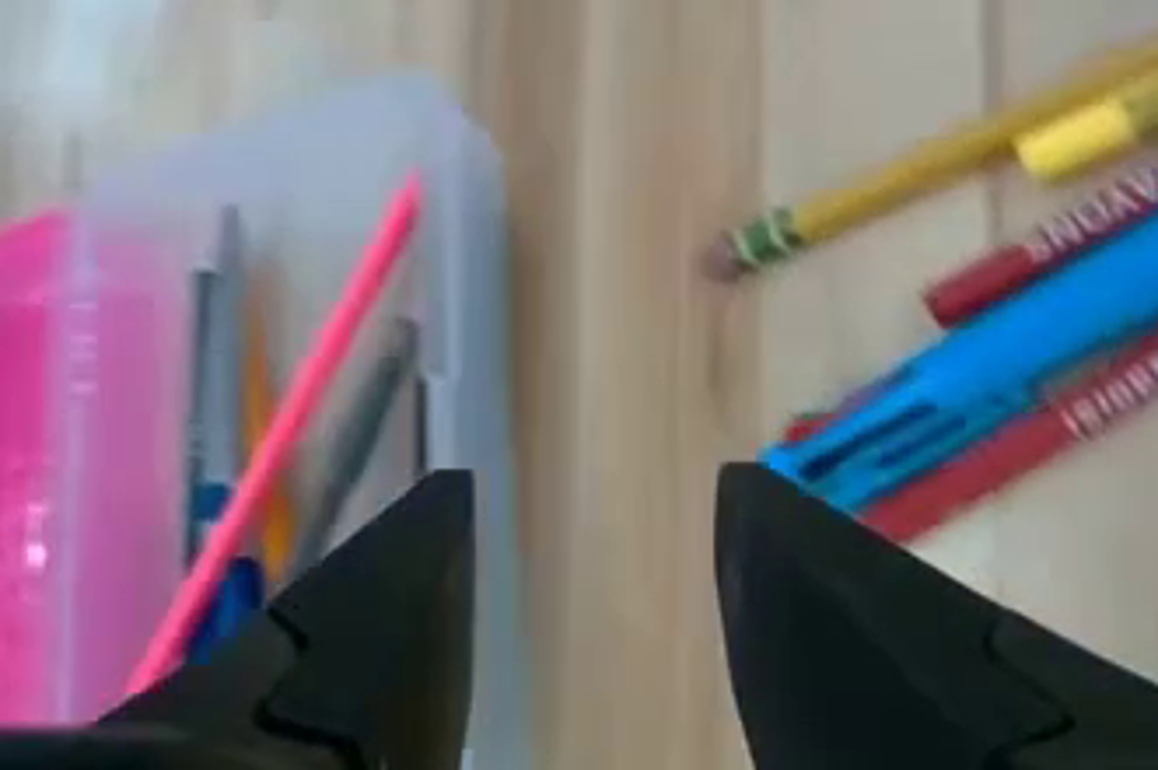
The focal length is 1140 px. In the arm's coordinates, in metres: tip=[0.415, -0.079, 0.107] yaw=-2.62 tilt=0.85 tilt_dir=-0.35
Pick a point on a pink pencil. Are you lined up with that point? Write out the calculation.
Pink pencil: pixel (309, 386)
Spot straight below the gripper: (941, 573)
Offset right in the picture ~ -0.141 m
Offset up in the picture ~ 0.048 m
Picture right, in the arm's axes = (cos(yaw), sin(yaw)) = (cos(-2.62), sin(-2.62)) = (-0.867, -0.498)
Picture up, in the arm's axes = (-sin(yaw), cos(yaw)) = (0.498, -0.867)
Move = offset right * picture right + offset up * picture up = -0.141 * (-0.867, -0.498) + 0.048 * (0.498, -0.867) = (0.146, 0.029) m
Target = tip + move = (0.415, -0.079) + (0.146, 0.029) = (0.561, -0.050) m
Distance to move = sqrt(0.146**2 + 0.029**2) = 0.149 m
Lined up (within 0.02 m)? 0.149 >= 0.02, so no
